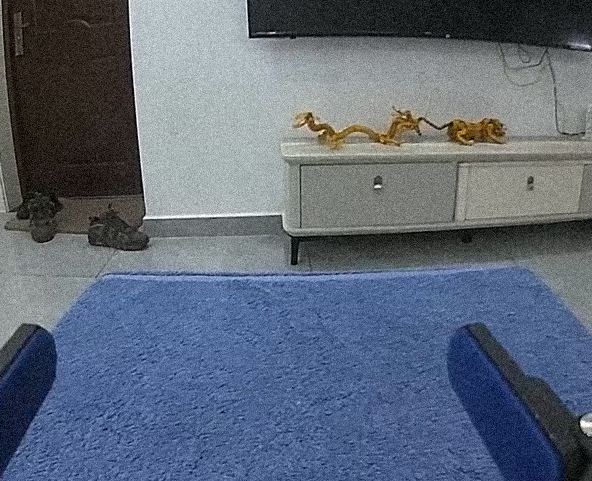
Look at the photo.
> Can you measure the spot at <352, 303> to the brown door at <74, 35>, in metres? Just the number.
2.41
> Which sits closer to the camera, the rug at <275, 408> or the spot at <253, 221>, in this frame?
rug at <275, 408>
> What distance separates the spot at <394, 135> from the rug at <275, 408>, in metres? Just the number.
1.52
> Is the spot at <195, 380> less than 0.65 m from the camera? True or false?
true
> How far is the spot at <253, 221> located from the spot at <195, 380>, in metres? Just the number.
1.57
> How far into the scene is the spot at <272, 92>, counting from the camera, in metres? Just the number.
1.77
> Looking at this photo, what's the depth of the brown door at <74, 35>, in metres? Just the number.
2.19
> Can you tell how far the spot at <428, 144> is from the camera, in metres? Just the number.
1.72
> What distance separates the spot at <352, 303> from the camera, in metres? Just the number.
0.55
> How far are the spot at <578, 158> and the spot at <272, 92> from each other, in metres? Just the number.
1.29
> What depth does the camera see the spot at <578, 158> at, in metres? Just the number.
1.64
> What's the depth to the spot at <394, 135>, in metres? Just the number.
1.74
